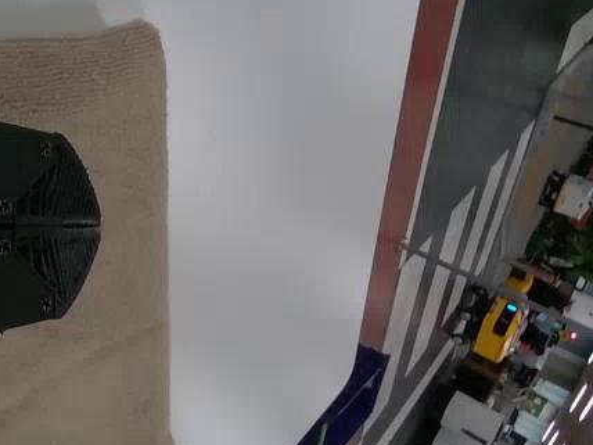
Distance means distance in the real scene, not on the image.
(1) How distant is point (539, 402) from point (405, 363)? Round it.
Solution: roughly 521cm
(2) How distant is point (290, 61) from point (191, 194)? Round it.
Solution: roughly 13cm
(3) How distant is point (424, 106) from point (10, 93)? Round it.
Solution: roughly 310cm
